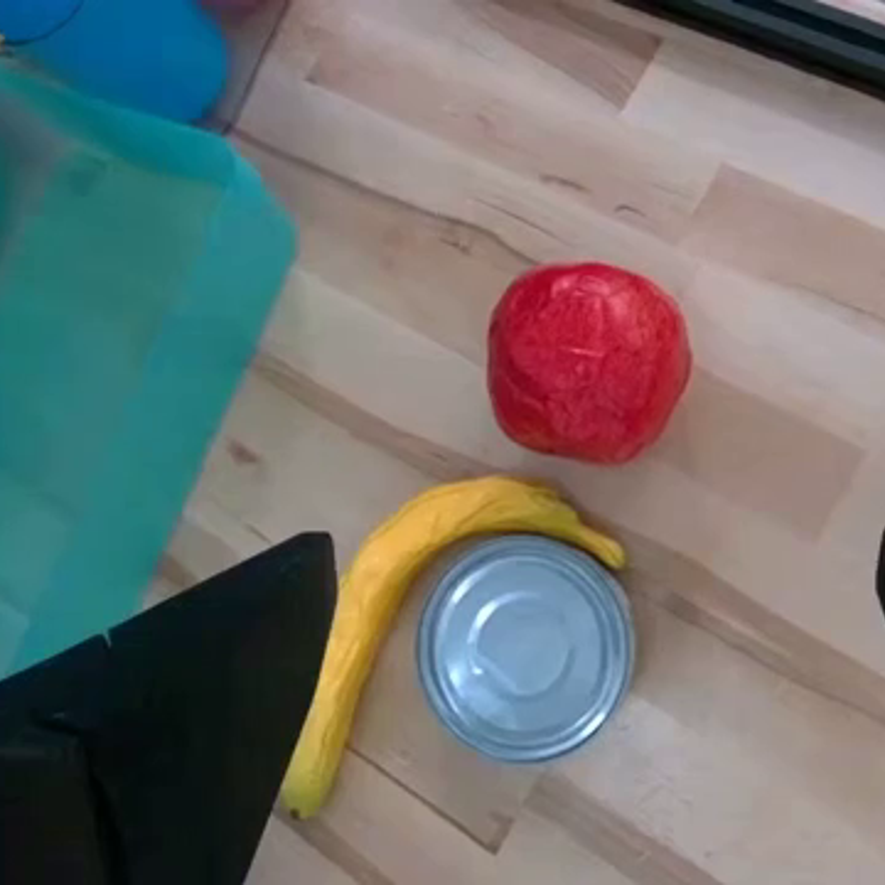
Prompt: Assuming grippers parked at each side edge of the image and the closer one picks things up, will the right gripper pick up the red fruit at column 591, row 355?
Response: yes

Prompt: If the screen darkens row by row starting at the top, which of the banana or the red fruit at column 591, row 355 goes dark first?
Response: the red fruit

